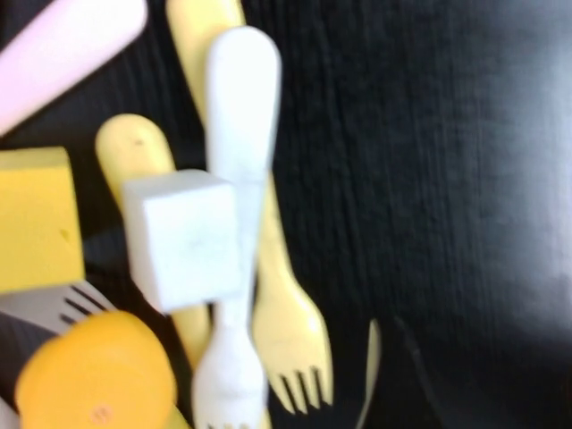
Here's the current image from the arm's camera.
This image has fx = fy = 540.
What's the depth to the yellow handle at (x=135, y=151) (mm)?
171 millimeters
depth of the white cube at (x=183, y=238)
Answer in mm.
158 millimeters
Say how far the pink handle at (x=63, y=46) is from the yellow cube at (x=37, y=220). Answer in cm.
5.3 centimeters
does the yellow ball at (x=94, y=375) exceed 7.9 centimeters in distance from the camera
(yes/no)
yes
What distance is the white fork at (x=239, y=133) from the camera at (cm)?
16.5 centimeters
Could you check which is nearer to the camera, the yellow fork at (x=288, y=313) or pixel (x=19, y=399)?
pixel (x=19, y=399)
